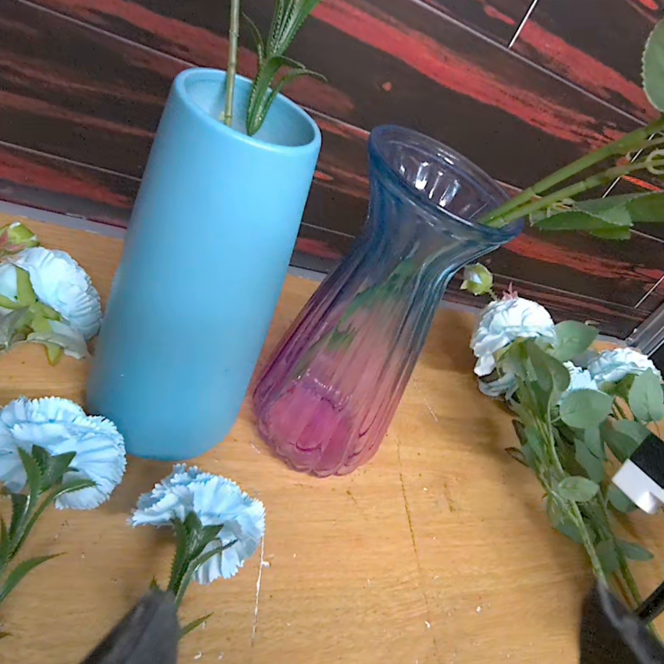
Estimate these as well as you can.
> If x-coordinates increased from the right edge toward the left edge, would the purple vase at <329, 386> have a higher x-coordinate than the blue vase at <215, 221>?
no
> Would the NumPy slice img[:, :img.shape[1] // 2] include the blue vase at <215, 221>?
yes
